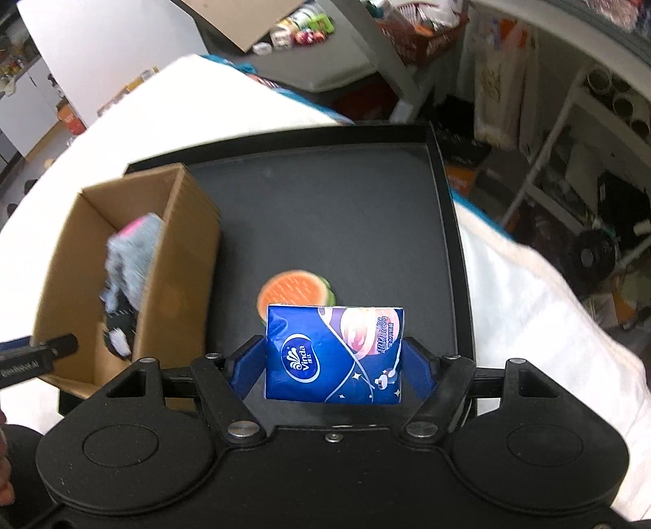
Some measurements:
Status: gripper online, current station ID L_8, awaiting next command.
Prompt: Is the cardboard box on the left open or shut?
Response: Open.

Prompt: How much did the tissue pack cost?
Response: I can't tell from the photo.

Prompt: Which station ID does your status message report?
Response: L_8

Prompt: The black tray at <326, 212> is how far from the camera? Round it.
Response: 30 cm

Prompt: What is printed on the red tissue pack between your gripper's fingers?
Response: The pack between my gripper's fingers is blue, not red, and it has the Vinda name printed on it.

